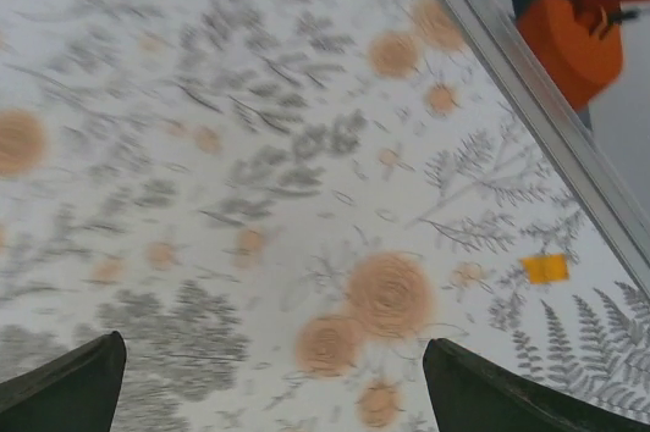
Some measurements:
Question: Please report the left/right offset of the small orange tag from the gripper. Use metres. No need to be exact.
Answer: Right by 0.15 m

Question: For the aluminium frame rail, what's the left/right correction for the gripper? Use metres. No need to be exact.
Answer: Right by 0.16 m

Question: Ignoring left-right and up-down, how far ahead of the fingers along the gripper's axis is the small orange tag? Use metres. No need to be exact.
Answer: About 0.09 m

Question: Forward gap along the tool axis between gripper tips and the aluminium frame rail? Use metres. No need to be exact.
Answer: About 0.17 m

